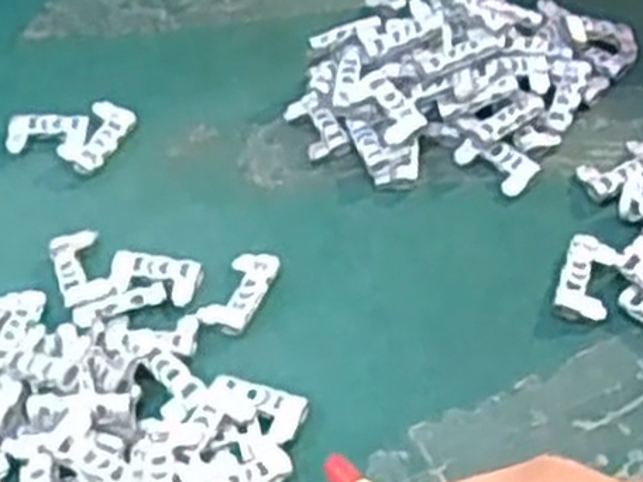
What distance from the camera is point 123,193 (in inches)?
15.94

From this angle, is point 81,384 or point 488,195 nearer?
point 81,384

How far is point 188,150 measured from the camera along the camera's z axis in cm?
41.5

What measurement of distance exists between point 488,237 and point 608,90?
8.3 centimetres

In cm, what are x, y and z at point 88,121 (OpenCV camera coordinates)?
(-8.7, -4.5, 42.3)

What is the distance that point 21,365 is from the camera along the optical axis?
0.35 m

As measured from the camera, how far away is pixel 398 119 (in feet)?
1.30

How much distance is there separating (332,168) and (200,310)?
0.07m

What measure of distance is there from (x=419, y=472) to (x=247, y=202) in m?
0.12

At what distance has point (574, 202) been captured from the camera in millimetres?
381

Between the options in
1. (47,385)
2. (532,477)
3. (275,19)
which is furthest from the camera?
(275,19)

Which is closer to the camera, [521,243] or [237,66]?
[521,243]

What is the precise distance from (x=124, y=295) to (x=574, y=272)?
5.78 inches

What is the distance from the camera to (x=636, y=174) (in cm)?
37.5

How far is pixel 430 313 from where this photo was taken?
0.36 m

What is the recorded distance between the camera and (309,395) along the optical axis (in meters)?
0.34

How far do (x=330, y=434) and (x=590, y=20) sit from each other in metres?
0.19

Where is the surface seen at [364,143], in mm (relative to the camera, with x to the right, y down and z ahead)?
(16, -35, 401)

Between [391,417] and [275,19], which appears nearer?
[391,417]

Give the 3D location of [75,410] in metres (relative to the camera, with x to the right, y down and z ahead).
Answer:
(-0.071, 0.049, 0.329)

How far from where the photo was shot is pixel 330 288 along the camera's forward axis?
14.56 inches

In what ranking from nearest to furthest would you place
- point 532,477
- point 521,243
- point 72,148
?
point 532,477
point 521,243
point 72,148
